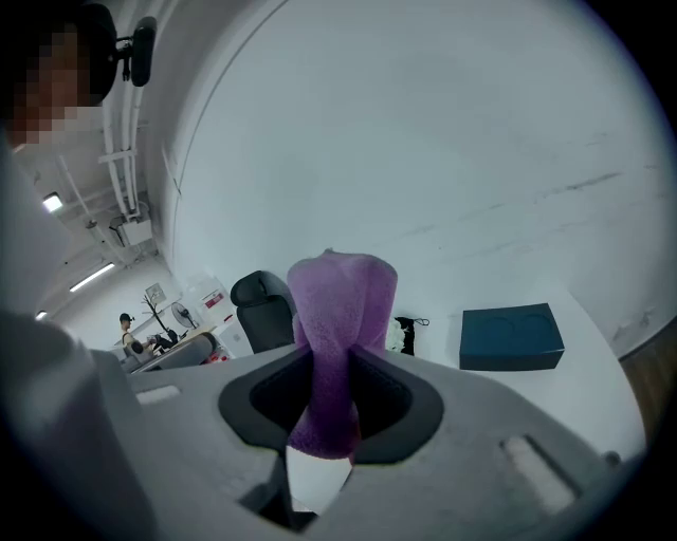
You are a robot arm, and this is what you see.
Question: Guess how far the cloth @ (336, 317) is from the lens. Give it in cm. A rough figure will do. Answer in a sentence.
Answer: That's 10 cm.

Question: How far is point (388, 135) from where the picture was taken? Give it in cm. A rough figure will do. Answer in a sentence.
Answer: It's roughly 33 cm from the lens.

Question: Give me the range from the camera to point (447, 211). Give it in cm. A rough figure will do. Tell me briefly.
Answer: 34 cm from the camera.

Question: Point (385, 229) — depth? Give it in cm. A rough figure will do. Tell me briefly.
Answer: Estimated at 45 cm.

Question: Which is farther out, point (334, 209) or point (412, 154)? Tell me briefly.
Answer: Point (334, 209), I'd say.

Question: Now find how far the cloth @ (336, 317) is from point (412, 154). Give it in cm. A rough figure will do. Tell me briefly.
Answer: Roughly 43 cm.

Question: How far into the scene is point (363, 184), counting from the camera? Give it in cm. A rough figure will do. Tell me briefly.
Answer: About 42 cm.

